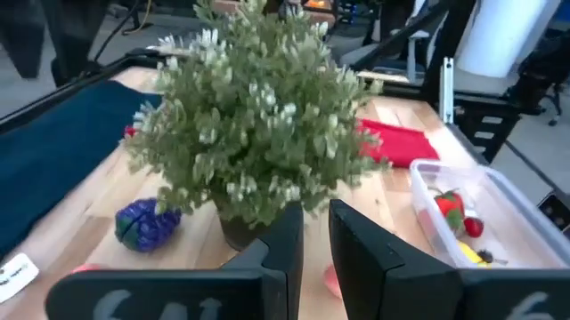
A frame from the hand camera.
Question: If I put my fingers on the left side of the red strawberry at x=448, y=200, from the camera's view, are they between the red strawberry at x=448, y=200 and the white tag at x=20, y=271?
Answer: yes

Question: Name the side of the white tag at x=20, y=271 where the red strawberry at x=448, y=200 isn't, right or left.
Answer: left

